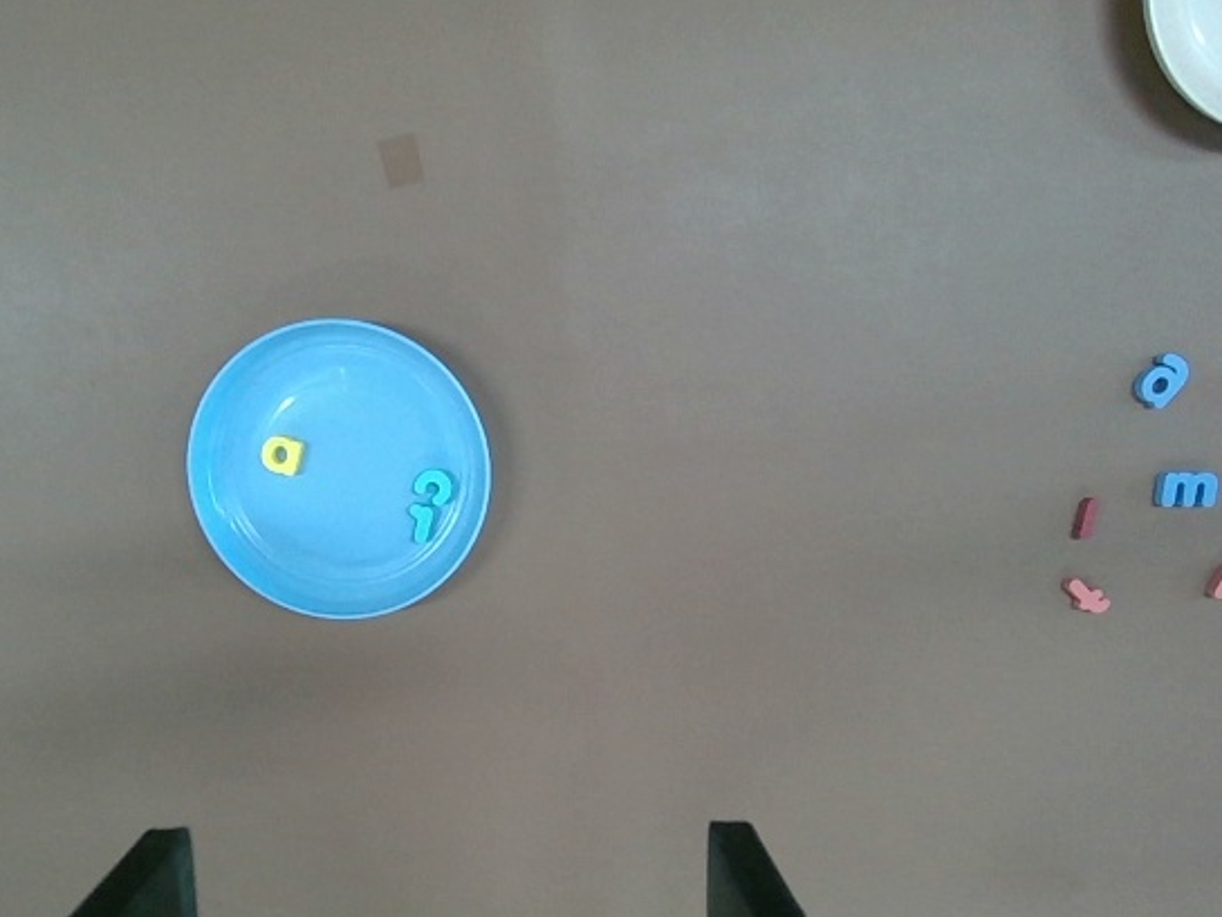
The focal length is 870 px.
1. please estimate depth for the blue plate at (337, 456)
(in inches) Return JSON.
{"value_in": 22.9}
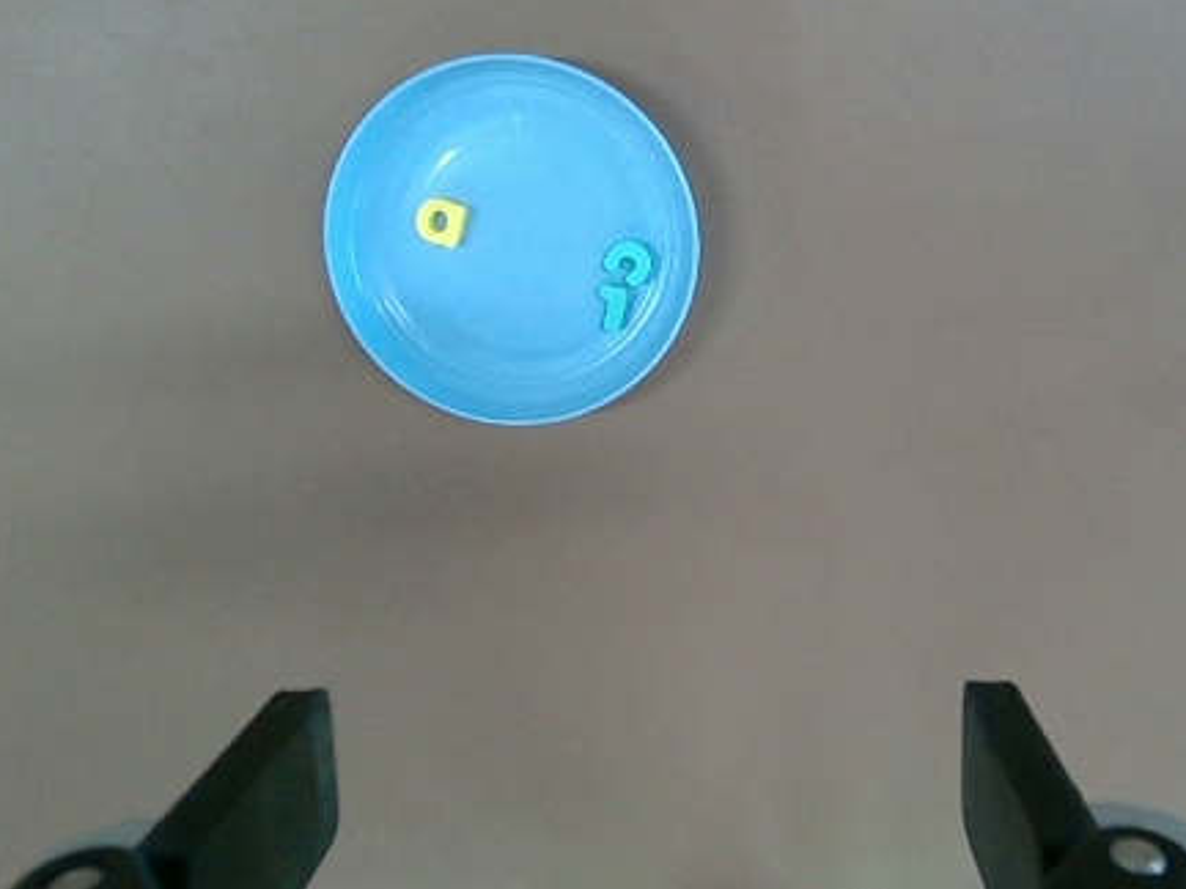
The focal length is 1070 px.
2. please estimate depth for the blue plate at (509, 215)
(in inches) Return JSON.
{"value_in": 22.6}
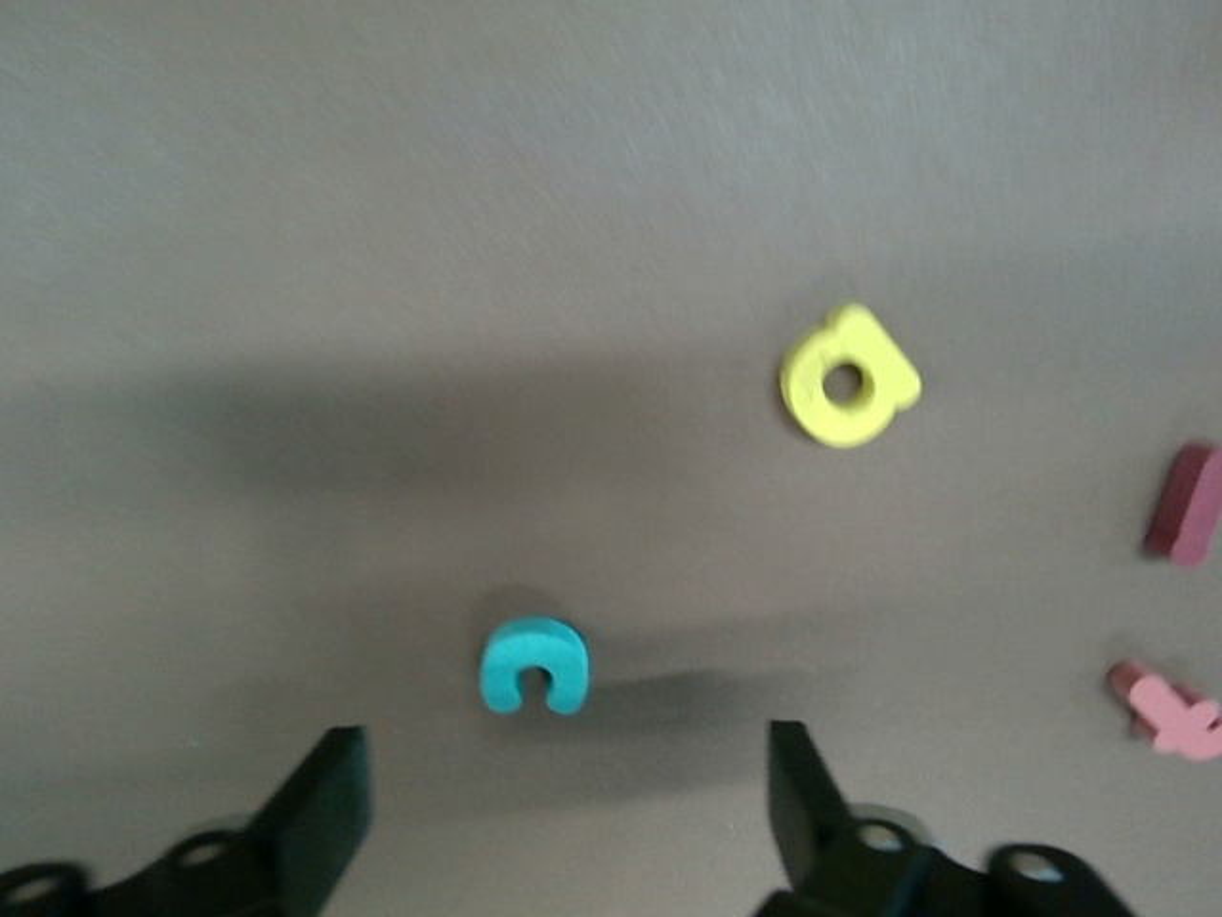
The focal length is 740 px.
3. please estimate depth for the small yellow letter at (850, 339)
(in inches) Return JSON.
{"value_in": 6.0}
